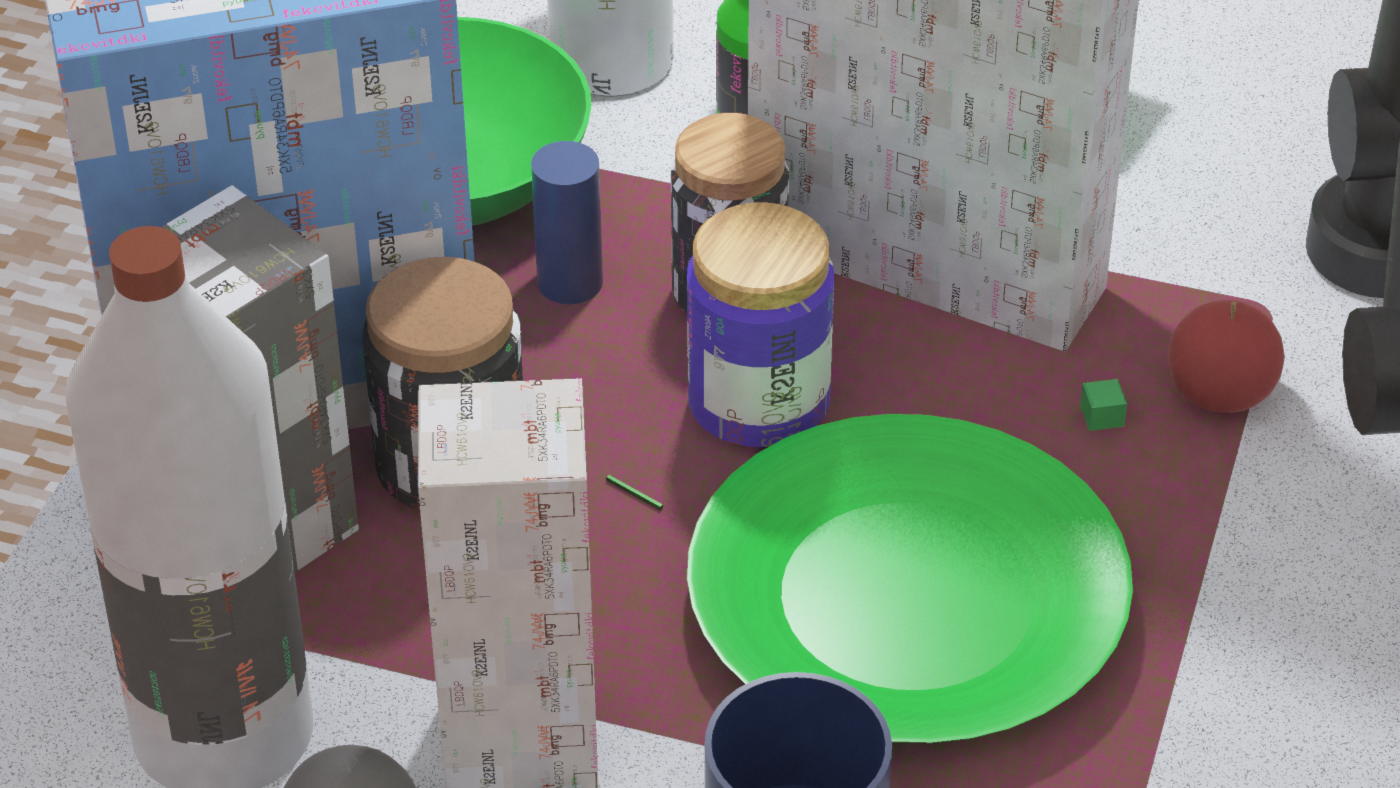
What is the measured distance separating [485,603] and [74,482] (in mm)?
339

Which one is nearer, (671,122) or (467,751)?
(467,751)

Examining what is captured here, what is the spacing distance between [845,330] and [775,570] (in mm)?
188

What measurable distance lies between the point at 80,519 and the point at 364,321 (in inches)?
7.05

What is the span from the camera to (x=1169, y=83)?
6.375 ft

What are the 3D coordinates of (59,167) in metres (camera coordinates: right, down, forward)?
(-0.592, -0.209, 3.027)

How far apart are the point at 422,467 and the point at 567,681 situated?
14.5cm

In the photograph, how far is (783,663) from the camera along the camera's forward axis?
1605mm

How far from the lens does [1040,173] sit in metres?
1.702

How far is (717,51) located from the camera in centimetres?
187.5

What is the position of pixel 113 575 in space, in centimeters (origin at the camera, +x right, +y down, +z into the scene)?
(-26.3, 8.1, 146.8)

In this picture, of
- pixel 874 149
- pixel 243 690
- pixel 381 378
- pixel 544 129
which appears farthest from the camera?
pixel 544 129

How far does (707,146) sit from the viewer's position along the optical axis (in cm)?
173.5

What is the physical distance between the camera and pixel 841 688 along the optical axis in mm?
1502

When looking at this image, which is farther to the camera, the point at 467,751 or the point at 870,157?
the point at 870,157

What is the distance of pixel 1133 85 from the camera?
76.45 inches

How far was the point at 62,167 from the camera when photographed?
3027 mm
